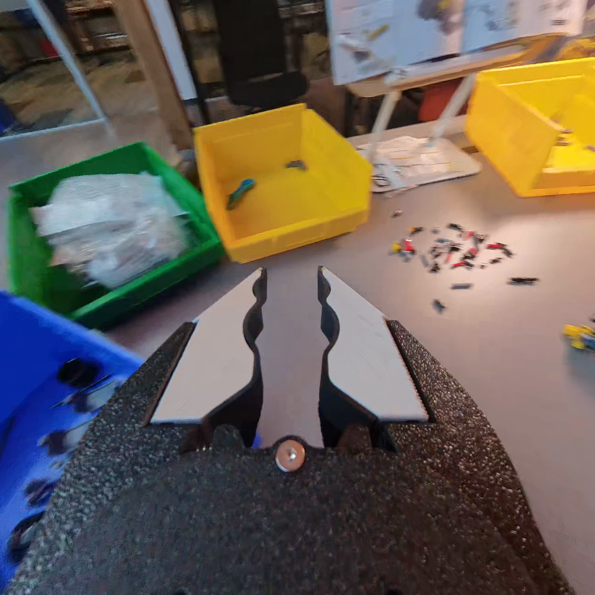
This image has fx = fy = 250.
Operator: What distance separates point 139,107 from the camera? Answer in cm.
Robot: Around 320.7 centimetres.
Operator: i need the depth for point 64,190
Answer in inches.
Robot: Maybe 15.1 inches.
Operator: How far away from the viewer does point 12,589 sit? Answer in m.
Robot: I'd estimate 0.040 metres.
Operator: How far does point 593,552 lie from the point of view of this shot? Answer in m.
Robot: Maybe 0.178 metres.
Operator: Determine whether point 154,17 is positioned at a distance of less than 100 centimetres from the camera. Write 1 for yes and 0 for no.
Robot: 0
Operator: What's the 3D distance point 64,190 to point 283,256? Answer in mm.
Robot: It comes to 350 millimetres.
